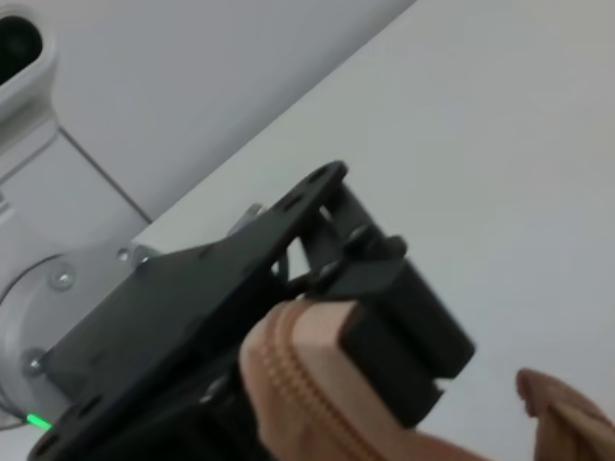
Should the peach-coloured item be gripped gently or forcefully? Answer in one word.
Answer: Gently
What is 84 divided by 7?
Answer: 84 divided by 7 is 12.
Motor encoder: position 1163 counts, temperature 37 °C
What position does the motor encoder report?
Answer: The motor encoder reports a position of 1163 counts.
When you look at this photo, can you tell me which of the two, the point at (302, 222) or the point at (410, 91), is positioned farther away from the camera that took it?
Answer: The point at (410, 91).
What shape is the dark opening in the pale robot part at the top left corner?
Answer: Rounded, like an oval
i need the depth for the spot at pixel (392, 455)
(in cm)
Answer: 13.9 centimetres.
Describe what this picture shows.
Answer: A black robot gripper is holding a soft, peach-coloured item with a ridged seam over a plain pale surface.
